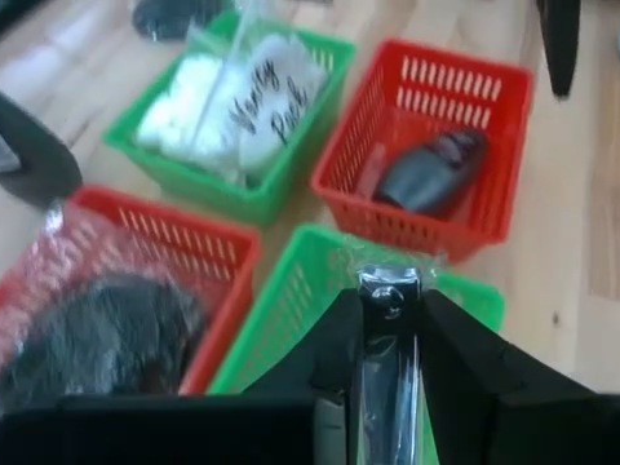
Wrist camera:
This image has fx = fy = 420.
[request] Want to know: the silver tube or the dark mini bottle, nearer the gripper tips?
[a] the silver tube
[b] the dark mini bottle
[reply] [a]
